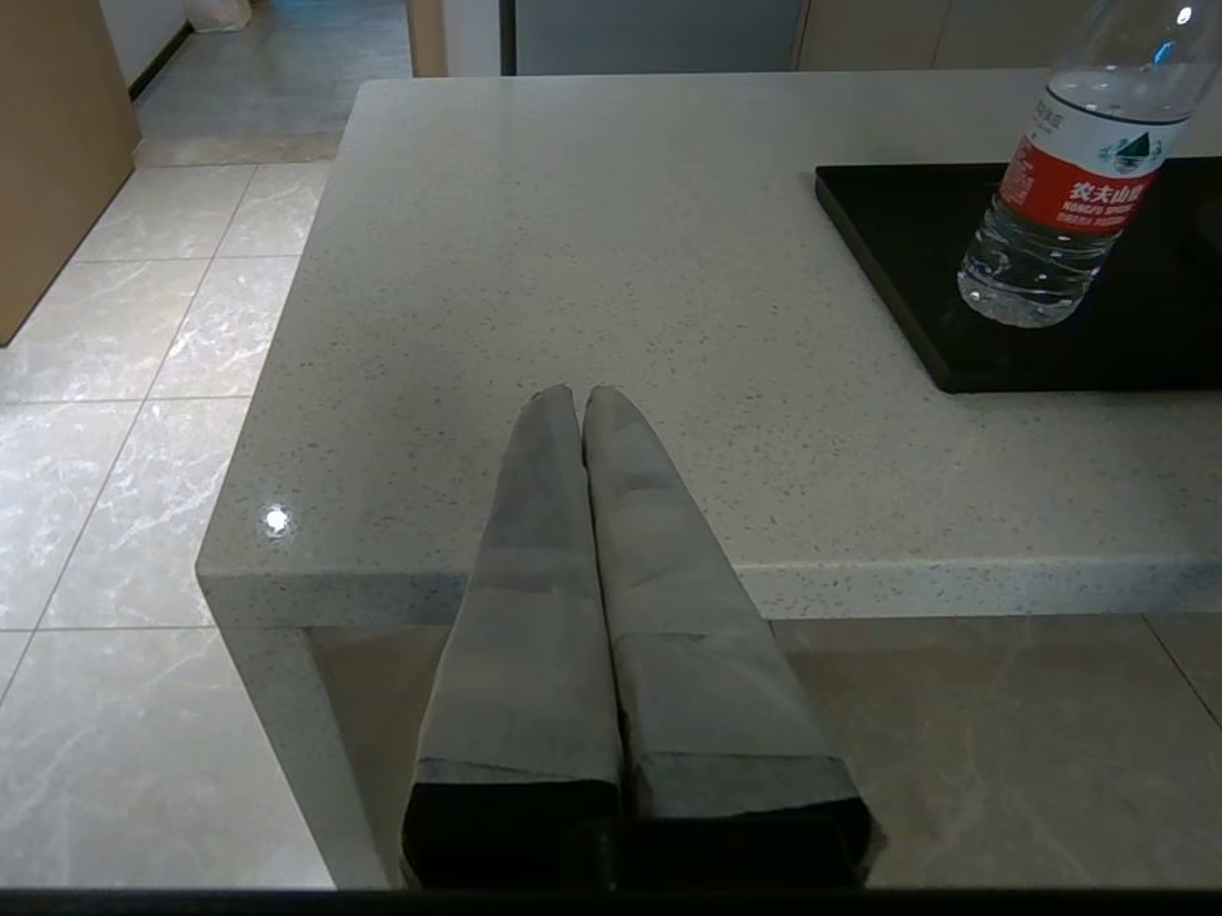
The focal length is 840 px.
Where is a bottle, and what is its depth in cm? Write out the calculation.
Position in the image: (1134, 71)
Edges: (1035, 108), (1153, 176)
Apparent size = √((1153 − 1035)² + (176 − 108)²) = 136 px
Actual size ≈ 6.6 cm
Distance = focal length × actual size / apparent size = 840 × 6.6 / 136 = 40.8 cm
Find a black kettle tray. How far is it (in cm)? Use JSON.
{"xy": [1168, 330], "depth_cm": 48.2}
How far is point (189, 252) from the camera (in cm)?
240.2
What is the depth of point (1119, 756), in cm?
119.9
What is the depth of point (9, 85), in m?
2.112
